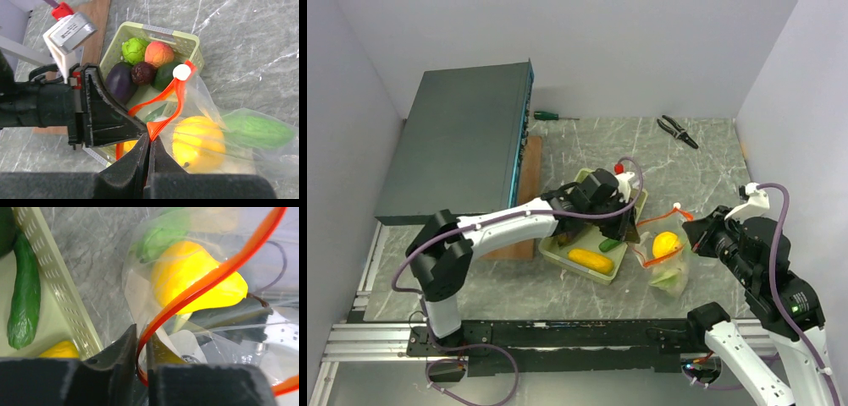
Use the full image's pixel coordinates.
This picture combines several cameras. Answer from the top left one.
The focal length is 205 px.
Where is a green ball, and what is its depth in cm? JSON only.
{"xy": [134, 49], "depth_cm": 46.1}
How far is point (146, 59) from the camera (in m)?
0.45
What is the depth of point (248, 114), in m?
0.37
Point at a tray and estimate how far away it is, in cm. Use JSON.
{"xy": [162, 31], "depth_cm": 41.2}
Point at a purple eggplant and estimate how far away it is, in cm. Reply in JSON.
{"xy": [120, 79], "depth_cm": 45.2}
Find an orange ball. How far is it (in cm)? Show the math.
Location: (158, 53)
Edges: (154, 65), (165, 43)
Size in pixels = sqrt((165 - 154)^2 + (65 - 43)^2) = 25 px
Real size ≈ 5.3 cm
Distance from the camera = focal length * real size / size in pixels = 205 * 5.3 / 25 = 43.5 cm
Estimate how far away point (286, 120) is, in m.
0.35
